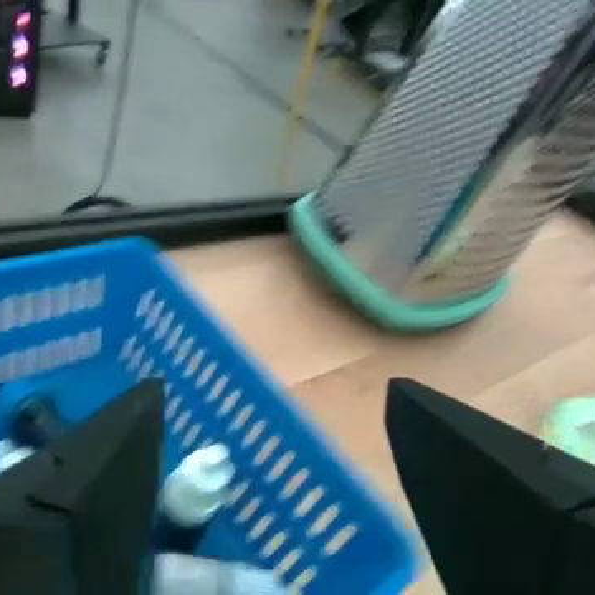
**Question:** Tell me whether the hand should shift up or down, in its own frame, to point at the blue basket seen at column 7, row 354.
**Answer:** Down.

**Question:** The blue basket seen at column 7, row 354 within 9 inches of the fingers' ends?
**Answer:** Yep.

